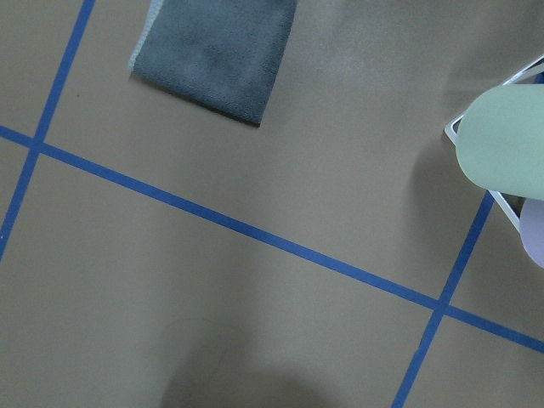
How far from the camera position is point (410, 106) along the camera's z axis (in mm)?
347

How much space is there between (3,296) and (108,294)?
0.101m

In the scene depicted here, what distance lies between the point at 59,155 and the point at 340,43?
0.273 meters

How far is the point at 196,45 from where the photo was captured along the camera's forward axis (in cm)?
34.0

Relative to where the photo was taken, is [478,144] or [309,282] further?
[309,282]

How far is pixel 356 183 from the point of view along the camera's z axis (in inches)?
13.88

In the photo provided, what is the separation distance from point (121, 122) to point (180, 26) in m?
0.100

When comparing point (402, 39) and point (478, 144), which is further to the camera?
point (402, 39)

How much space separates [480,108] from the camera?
269mm

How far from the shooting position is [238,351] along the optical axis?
1.198 feet

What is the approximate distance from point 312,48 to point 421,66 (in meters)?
0.097

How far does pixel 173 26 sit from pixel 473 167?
26.7cm

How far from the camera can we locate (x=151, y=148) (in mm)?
357

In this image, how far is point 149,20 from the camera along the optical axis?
34.0 cm

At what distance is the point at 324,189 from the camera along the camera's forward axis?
1.161 ft

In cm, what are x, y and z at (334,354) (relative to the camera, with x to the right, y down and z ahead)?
(5.7, 13.9, 36.2)

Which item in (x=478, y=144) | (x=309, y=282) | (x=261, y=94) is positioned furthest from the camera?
(x=309, y=282)

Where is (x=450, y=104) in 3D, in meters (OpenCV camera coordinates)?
(0.156, -0.087, 0.345)

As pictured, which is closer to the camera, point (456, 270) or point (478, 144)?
point (478, 144)

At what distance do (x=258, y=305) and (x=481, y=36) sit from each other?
0.310 m

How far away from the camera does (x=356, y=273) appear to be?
35.7 cm

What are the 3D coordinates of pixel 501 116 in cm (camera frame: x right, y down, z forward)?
(14.4, -5.5, 24.7)

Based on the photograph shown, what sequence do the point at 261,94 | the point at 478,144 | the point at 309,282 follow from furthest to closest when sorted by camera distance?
1. the point at 309,282
2. the point at 261,94
3. the point at 478,144
